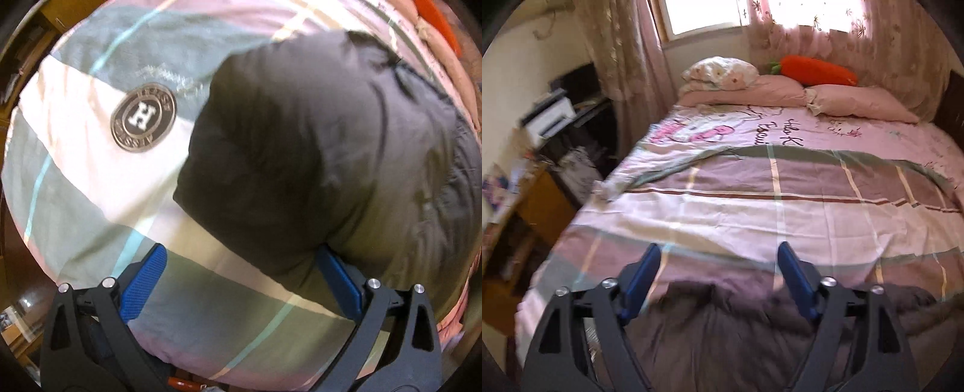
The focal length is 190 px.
[request] If I'm looking through this camera, how far away is the garment at pixel [723, 325]? Use millimeters.
[reply] That's 205 millimeters.
[request] Give me the range from the camera to the point at [676, 281]. Use millimeters.
[reply] Maybe 267 millimeters.
[request] Tell me the distance from the camera to the orange carrot cushion at pixel [815, 69]. Use millimeters.
[reply] The camera is 729 millimeters from the orange carrot cushion at pixel [815, 69].
[request] The point at [781, 168] and the point at [736, 297]: which is further from the camera?
[reply] My answer is the point at [781, 168].
[request] How far off is the orange carrot cushion at pixel [815, 69] from the point at [736, 297]? Use millimeters.
[reply] Straight line: 1084 millimeters.
[request] What depth does the camera see the point at [721, 77] at? Use millimeters.
[reply] The camera is 735 millimeters from the point at [721, 77].
